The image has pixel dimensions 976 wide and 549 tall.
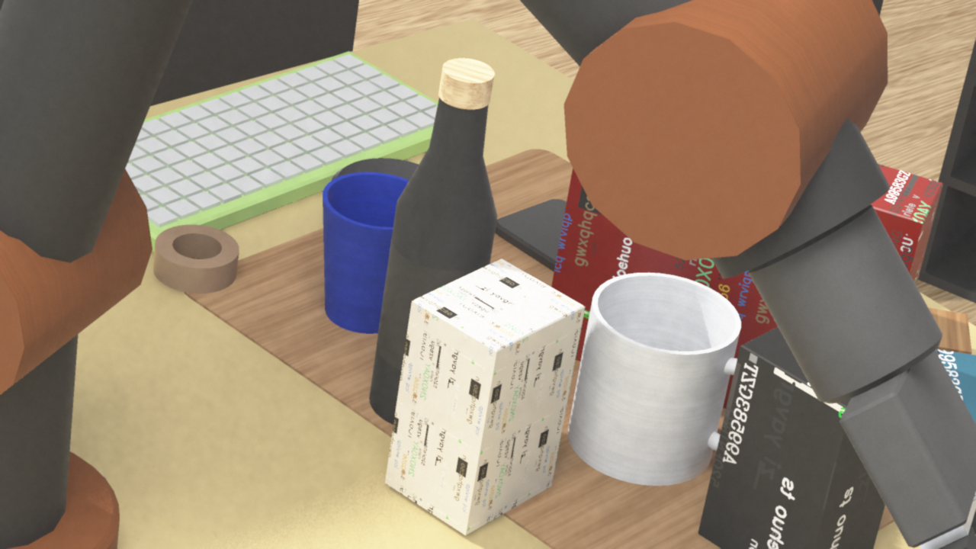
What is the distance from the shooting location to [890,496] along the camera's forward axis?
1111 mm

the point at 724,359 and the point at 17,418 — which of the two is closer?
the point at 17,418

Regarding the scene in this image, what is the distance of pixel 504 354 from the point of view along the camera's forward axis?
1.461 meters

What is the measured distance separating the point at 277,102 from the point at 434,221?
0.404 m

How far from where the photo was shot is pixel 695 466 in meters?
1.595

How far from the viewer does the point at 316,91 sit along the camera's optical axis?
6.322ft

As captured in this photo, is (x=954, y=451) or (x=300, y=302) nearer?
(x=954, y=451)

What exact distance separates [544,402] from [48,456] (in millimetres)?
297

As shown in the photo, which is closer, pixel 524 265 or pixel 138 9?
pixel 138 9

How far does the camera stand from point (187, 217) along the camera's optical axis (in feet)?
5.759

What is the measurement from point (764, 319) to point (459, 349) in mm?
245

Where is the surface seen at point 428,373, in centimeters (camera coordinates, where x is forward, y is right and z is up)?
(149.6, -3.4, -5.6)

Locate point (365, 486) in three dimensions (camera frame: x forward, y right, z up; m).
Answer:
(1.550, -0.072, -0.124)

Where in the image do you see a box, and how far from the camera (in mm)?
(483, 394), 1471 mm

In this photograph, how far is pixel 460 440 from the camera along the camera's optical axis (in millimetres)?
1495

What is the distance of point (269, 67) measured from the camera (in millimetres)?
2191

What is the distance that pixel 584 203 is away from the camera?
5.381 feet

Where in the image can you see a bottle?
(438, 219)

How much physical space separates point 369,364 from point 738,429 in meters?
0.268
